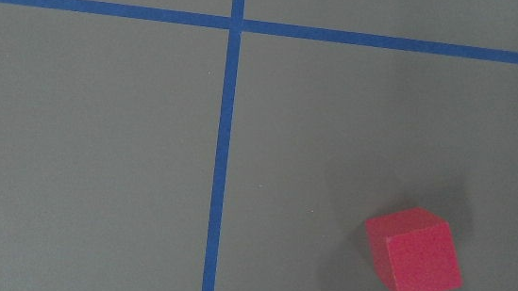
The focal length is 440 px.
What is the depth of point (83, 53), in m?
0.350
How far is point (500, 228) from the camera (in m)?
0.374
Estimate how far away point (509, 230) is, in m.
0.374
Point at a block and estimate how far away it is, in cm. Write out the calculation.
Location: (415, 261)
Edges: (374, 263), (453, 244)
Size in the image = sqrt((453 - 374)^2 + (263 - 244)^2) = 81 px
True size: about 6.4 cm
Depth = focal length * true size / size in the image = 440 * 6.4 / 81 = 34.8 cm
